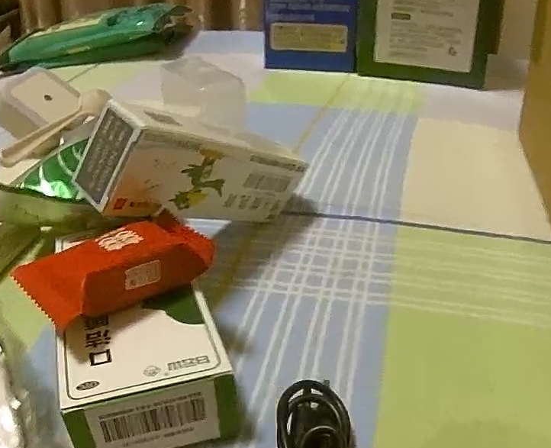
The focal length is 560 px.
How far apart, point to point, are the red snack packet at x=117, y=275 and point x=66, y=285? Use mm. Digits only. 18
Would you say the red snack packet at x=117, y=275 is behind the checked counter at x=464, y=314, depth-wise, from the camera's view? no
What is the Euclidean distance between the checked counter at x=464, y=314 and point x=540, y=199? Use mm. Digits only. 141
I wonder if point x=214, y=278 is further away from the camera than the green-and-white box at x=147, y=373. yes
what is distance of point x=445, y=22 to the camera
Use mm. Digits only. 505
